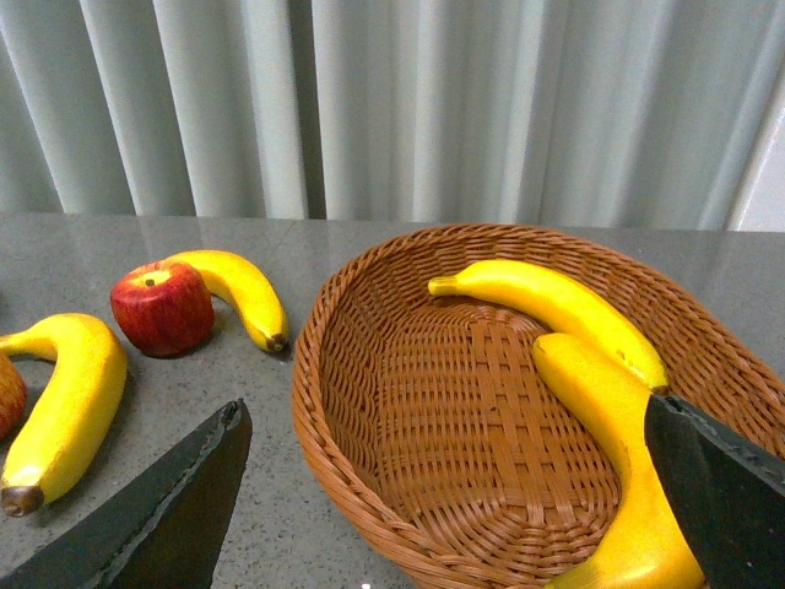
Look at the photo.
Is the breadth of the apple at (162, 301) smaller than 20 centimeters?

Yes.

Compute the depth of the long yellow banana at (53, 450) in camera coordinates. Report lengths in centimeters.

Around 25.3 centimeters.

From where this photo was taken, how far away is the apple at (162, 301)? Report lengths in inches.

I'd estimate 13.7 inches.

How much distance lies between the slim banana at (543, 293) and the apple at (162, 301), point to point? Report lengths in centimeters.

28.2 centimeters

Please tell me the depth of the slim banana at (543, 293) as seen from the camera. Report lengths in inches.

The camera is 14.7 inches from the slim banana at (543, 293).

